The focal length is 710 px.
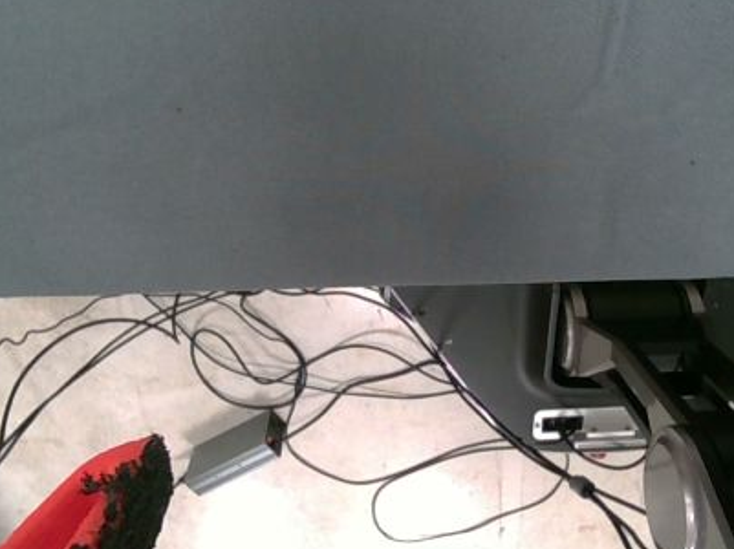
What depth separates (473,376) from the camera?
97.6cm

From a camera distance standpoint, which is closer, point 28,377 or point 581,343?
point 581,343

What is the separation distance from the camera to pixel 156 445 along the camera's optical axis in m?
0.092

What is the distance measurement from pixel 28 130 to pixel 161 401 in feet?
4.188

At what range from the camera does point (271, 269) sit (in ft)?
0.795

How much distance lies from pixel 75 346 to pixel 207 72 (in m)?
1.253

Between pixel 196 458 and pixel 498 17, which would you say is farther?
pixel 196 458

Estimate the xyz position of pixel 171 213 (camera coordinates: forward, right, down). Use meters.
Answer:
(0.231, -0.062, -0.019)

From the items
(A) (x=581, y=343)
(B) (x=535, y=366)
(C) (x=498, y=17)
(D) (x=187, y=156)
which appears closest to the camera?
(C) (x=498, y=17)

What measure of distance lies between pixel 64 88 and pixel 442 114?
0.110m

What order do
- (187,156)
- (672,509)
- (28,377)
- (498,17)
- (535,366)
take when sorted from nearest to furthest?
(498,17)
(187,156)
(672,509)
(535,366)
(28,377)

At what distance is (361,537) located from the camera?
1.629m

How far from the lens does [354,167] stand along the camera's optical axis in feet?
0.731

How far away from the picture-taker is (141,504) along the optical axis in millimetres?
87

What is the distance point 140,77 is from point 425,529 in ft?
5.097

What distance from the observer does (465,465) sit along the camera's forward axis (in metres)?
1.501

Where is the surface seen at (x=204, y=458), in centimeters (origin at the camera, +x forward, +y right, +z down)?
(143.1, -32.6, 37.0)

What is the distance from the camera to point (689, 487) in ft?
1.667

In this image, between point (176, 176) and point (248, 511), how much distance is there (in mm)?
1494

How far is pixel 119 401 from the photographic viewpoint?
1424 millimetres

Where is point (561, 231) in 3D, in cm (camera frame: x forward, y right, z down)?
(23.4, 6.4, -1.4)

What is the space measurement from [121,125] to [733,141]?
0.187 meters

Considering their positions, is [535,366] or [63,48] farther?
[535,366]
